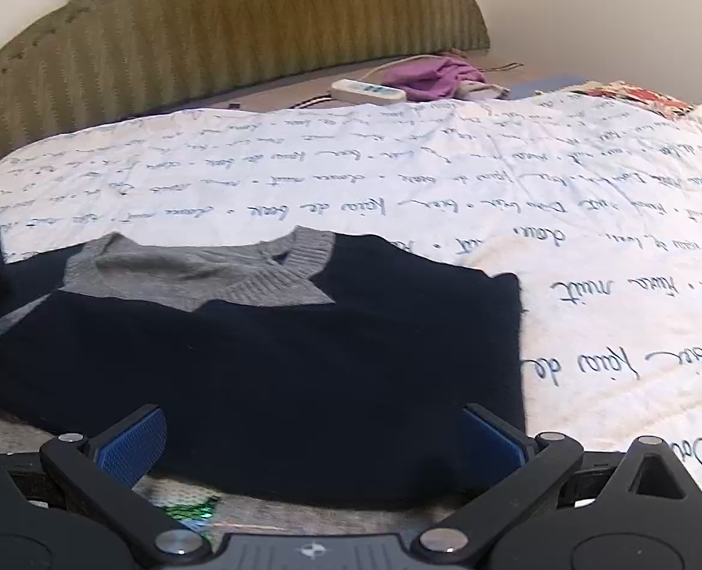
[request] What's the camera-distance offset of the white power strip at pixel x=368, y=91 beyond the spot at pixel x=276, y=382? Reply in plain English.
[reply] I'd say 66.6 centimetres.
[request] Of the spot at pixel x=109, y=250 and the olive padded headboard at pixel x=225, y=8, which sits deeper in the scene? Reply in plain English.
[reply] The olive padded headboard at pixel x=225, y=8 is the farther one.
[request] What's the range from the camera to the spot at pixel x=449, y=263? Reply in plain English.
[reply] The depth is 30.2 centimetres.
[request] Straight-line distance, the olive padded headboard at pixel x=225, y=8 to the white power strip at pixel x=368, y=91? Reply in plain English.
[reply] Somewhere around 47.5 centimetres.
[request] Compare the depth of the spot at pixel x=89, y=249 and the spot at pixel x=494, y=347. Which is farther? Reply in plain English.
[reply] That's the spot at pixel x=89, y=249.
[request] When you look at this photo, can you tell me which of the two, the spot at pixel x=366, y=248 or the spot at pixel x=491, y=126, is positioned farther away from the camera that took it? Reply in plain English.
[reply] The spot at pixel x=491, y=126 lies farther out.
[request] Based on this photo, what's the distance between the spot at pixel x=366, y=248 and the spot at pixel x=276, y=382? Reply in plain English.
[reply] Just about 13.4 centimetres.
[request] Estimate the distance that separates the spot at pixel x=89, y=249 and the spot at pixel x=449, y=263. Reply in plain English.
[reply] Roughly 28.0 centimetres.
